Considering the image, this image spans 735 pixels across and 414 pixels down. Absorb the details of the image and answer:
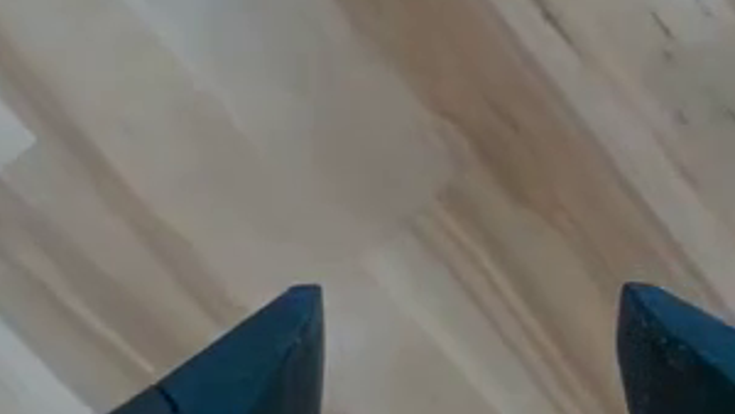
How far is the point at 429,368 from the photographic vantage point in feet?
0.81

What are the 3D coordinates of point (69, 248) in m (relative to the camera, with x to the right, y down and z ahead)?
(-0.086, 0.012, 0.234)

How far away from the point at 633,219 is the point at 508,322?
0.165 feet

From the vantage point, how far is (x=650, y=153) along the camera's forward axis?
24.1cm

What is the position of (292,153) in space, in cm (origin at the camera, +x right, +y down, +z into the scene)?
(-2.2, -1.6, 23.5)

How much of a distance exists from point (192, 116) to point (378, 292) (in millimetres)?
76

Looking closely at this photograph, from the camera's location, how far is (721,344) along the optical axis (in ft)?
0.28

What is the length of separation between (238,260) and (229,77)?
5.4cm

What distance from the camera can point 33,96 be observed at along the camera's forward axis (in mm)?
228

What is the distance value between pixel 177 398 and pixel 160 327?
0.565 feet

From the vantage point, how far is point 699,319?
0.302 ft

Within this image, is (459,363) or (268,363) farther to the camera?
(459,363)

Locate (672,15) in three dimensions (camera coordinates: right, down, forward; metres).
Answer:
(0.093, -0.058, 0.236)

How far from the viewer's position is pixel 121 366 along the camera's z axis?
0.785 feet

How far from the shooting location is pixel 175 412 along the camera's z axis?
7.0 centimetres

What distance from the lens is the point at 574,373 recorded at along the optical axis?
0.25 meters

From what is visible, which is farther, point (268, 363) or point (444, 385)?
point (444, 385)

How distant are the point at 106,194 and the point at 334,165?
66 millimetres

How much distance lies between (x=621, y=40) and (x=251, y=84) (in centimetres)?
11.2

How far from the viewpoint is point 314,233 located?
0.24 m
